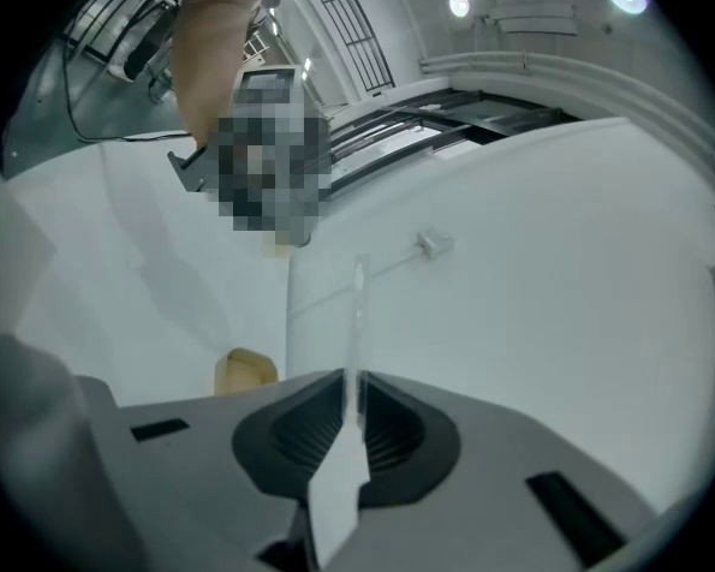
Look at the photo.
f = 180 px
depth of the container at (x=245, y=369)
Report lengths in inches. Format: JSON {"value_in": 11.3}
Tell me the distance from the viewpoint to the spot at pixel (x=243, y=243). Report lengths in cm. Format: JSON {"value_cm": 49.7}
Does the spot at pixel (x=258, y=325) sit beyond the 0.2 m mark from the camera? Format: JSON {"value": true}
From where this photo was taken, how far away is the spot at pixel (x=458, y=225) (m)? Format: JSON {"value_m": 0.537}
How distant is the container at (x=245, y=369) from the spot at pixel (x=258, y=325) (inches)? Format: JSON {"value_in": 6.4}
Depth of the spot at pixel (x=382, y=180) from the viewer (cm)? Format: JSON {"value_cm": 150.1}
